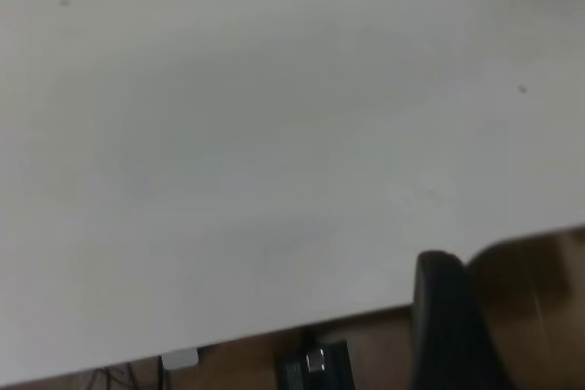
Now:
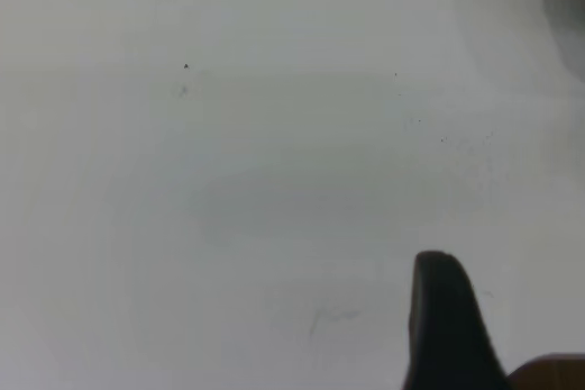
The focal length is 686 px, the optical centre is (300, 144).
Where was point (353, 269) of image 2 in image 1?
[290, 194]
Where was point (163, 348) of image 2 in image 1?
[109, 315]
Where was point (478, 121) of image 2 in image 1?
[397, 11]
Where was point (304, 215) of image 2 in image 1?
[231, 147]
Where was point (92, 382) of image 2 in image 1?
[42, 363]
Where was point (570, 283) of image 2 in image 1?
[510, 166]
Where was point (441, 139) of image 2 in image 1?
[361, 38]
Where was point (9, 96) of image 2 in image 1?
out of view
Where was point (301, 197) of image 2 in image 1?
[224, 128]
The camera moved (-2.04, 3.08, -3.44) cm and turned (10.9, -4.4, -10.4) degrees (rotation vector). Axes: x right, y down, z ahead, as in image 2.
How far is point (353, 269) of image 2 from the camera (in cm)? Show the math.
Match in image 1: (290, 194)
Lens distortion: small
Corrected for the turn = (290, 194) rotated by (-10.9, 4.4, 10.4) degrees = (322, 330)
Parallax in y = 330 − 269 = 61 px
Pixels from centre = 330 − 144 = 186 px
Depth = (focal length × move down − pixels from centre × move ahead) / parallax = (686 × 3.08 − 186 × (-3.44)) / 61 = (2112.88 − (-639.84)) / 61 = 2752.72 / 61 = 45.1 cm
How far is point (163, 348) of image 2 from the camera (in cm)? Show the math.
Match in image 1: (109, 315)
Lens distortion: small
Corrected for the turn = (109, 315) rotated by (-10.9, 4.4, 10.4) degrees = (114, 421)
Parallax in y = 421 − 348 = 73 px
Pixels from centre = 421 − 144 = 277 px
Depth = (focal length × move down − pixels from centre × move ahead) / parallax = (686 × 3.08 − 277 × (-3.44)) / 73 = (2112.88 − (-952.88)) / 73 = 3065.76 / 73 = 42.0 cm
